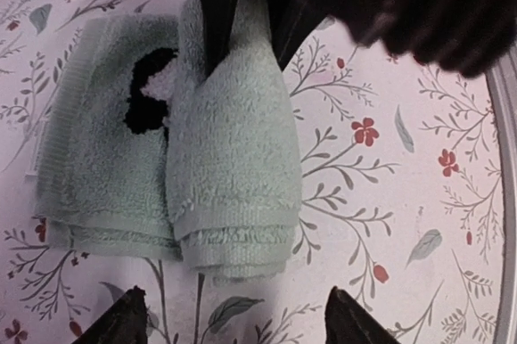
In the wrist camera view, aligning the jaws with the green towel near (233,177) takes a move of 0 centimeters to the left and 4 centimeters up.
